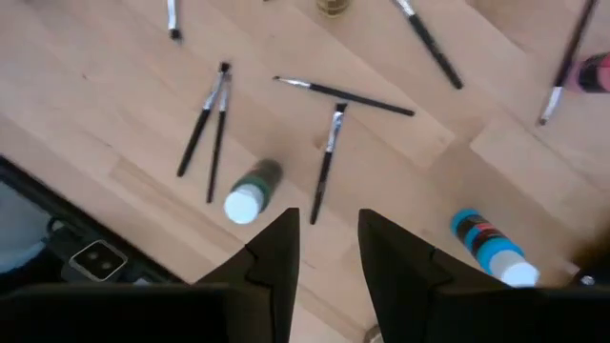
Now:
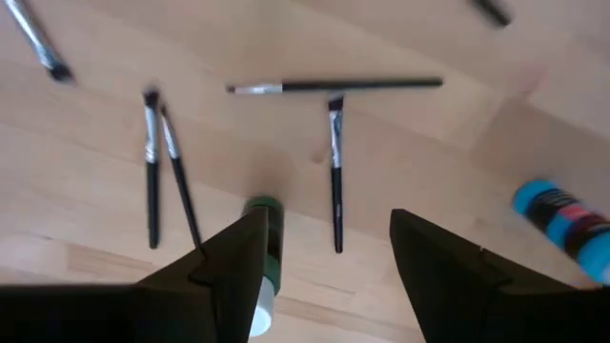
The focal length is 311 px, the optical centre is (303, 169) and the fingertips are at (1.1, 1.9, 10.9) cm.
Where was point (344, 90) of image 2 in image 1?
[349, 100]
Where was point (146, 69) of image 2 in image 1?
[229, 48]
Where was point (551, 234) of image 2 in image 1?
[466, 243]
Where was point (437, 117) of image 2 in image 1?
[406, 139]
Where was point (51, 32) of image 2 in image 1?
[182, 8]
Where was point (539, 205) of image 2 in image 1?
[465, 223]
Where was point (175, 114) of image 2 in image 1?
[234, 83]
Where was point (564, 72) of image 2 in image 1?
[495, 133]
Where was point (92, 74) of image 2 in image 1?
[195, 42]
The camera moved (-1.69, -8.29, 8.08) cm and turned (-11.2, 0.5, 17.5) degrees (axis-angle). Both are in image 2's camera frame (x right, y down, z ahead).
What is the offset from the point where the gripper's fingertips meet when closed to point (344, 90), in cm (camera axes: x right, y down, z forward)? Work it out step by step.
Same point in image 1: (349, 100)
Lens distortion: small
Corrected for the turn = (349, 100) rotated by (11.2, -0.5, -17.5) degrees = (315, 22)
Shift in y = 22 - 90 = -68 px
Pixels from centre = 22 - 169 = -147 px
Depth = (focal length * move down - pixels from centre * move ahead) / shift = (311 * (-8.29) - (-147) * 8.08) / (-68) = (-2578.19 - (-1187.76)) / (-68) = -1390.43 / (-68) = 20.4 cm
Right of the camera = (x - centre x) * depth / focal length = (344 - 303) * 20.4 / 311 = 2.7 cm
Down from the camera = (y - centre y) * depth / focal length = (90 - 169) * 20.4 / 311 = -5.2 cm
From the fingertips = (right, down, depth) - fingertips = (2.7, -5.2, 20.4) - (1.1, 1.9, 10.9) = (1.6, -7.1, 9.5) cm
Between the fingers? no
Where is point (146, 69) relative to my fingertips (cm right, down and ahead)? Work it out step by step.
Same point in image 1: (229, 48)
Lens distortion: small
Corrected for the turn = (229, 48) rotated by (11.2, -0.5, -17.5) degrees = (173, 4)
Shift in y = 4 - 69 = -65 px
Pixels from centre = 4 - 169 = -165 px
Depth = (focal length * move down - pixels from centre * move ahead) / shift = (311 * (-8.29) - (-165) * 8.08) / (-65) = (-2578.19 - (-1333.2)) / (-65) = -1244.99 / (-65) = 19.2 cm
Right of the camera ≈ -9.8 cm
Down from the camera ≈ -6.3 cm
From the fingertips = (right, down, depth) - fingertips = (-9.8, -6.3, 19.2) - (1.1, 1.9, 10.9) = (-10.9, -8.2, 8.3) cm
Between the fingers? no
